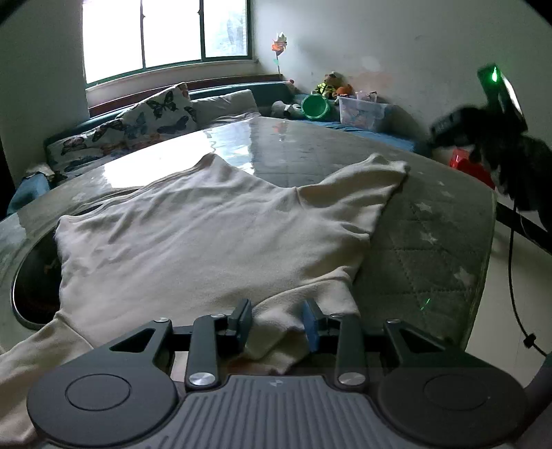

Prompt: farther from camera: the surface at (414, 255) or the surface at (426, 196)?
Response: The surface at (426, 196).

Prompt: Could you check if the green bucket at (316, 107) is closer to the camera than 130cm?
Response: No.

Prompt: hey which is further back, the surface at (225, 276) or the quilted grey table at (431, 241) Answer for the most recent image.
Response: The quilted grey table at (431, 241).

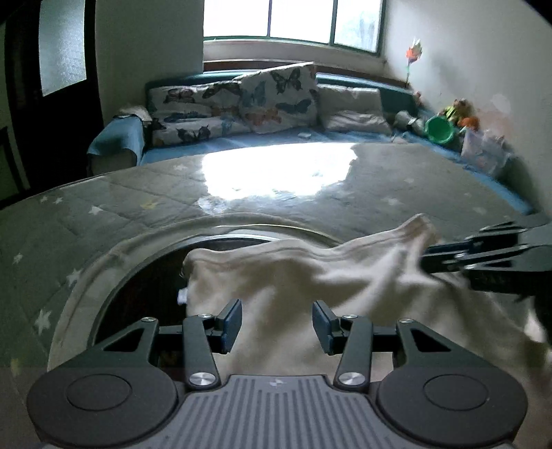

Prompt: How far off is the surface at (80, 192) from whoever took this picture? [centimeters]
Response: 31.3cm.

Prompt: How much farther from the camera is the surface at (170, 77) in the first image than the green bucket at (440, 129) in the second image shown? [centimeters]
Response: 42.9cm.

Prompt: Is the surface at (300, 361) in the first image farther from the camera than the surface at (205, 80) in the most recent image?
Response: No.

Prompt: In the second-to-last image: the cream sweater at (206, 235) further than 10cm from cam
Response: Yes.

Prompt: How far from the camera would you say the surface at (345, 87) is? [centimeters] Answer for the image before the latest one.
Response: 194.7cm.

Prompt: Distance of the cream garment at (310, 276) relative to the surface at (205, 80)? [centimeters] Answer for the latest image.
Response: 171.4cm.

